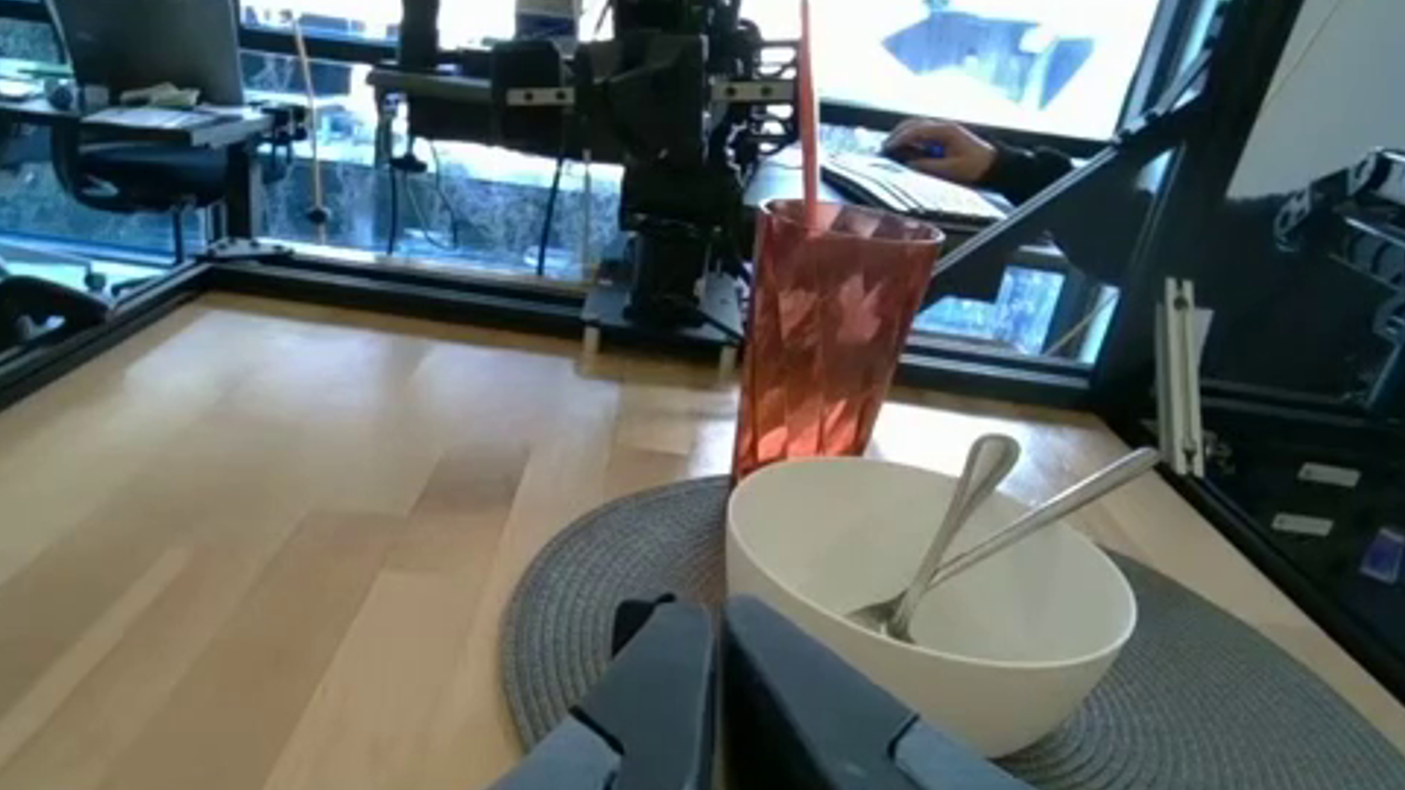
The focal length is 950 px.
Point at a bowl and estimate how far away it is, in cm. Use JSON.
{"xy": [1023, 624], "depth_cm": 39.5}
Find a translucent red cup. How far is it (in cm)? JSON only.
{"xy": [841, 267], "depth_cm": 45.7}
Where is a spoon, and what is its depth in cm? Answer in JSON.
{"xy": [996, 449], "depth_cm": 41.5}
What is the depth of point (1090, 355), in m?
0.73
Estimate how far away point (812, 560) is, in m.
0.44
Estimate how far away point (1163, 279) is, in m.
0.67
